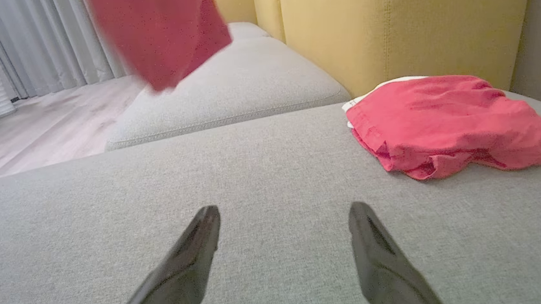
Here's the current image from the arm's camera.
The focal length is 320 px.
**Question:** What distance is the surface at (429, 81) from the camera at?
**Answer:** about 376mm

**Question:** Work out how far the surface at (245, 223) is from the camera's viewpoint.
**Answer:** about 260mm

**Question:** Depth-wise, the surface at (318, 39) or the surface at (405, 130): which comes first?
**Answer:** the surface at (405, 130)

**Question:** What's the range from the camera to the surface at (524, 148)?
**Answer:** about 262mm

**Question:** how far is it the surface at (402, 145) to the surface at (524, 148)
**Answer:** about 100mm

